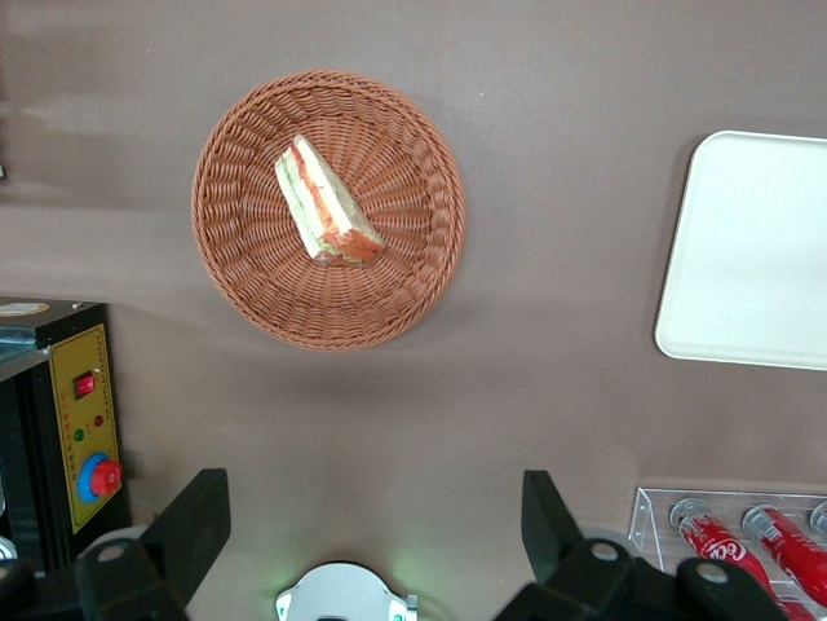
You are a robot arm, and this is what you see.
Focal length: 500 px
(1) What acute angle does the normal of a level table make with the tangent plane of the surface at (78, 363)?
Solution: 2 degrees
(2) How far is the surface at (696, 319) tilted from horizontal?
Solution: 0 degrees
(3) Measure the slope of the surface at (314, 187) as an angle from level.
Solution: 41 degrees
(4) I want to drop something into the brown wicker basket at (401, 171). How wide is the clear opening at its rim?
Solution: 273 mm
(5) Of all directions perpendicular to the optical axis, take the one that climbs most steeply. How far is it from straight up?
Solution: 76 degrees
